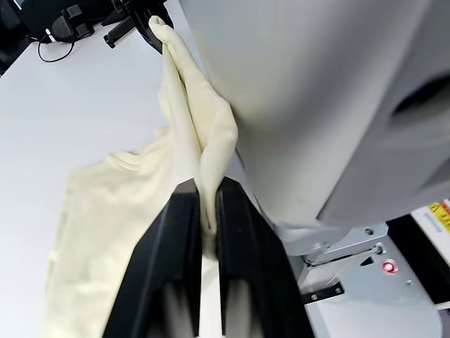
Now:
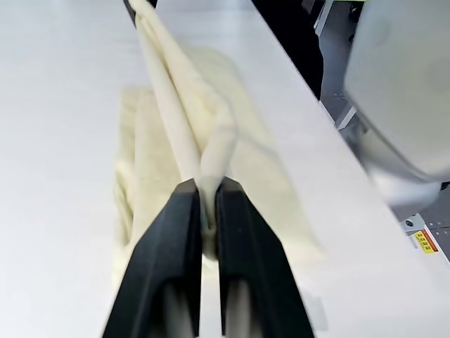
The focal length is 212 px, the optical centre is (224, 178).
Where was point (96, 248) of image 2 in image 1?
[53, 319]
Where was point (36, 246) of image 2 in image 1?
[20, 320]
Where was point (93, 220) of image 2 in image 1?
[52, 297]
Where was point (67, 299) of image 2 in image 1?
out of view
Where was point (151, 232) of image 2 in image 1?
on the gripper
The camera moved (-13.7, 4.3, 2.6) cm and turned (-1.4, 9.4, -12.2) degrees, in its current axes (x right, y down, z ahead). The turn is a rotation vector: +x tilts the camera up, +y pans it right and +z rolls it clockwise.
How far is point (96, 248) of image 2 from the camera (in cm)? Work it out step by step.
Same point in image 1: (53, 319)
Lens distortion: small
With the camera's turn undone = (53, 319) rotated by (1.4, -9.4, 12.2) degrees = (-42, 287)
Parallax in x = -42 - 96 = -138 px
Pixels from centre = -42 - 224 = -266 px
Depth = (focal length × move right - pixels from centre × move ahead) / parallax = (212 × (-13.7) - (-266) × 2.6) / (-138) = (-2904.4 - (-691.6)) / (-138) = -2212.8 / (-138) = 16.0 cm
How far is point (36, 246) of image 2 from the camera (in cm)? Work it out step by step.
Same point in image 1: (20, 320)
Lens distortion: too large to triangulate
Depth ≈ 15.6 cm
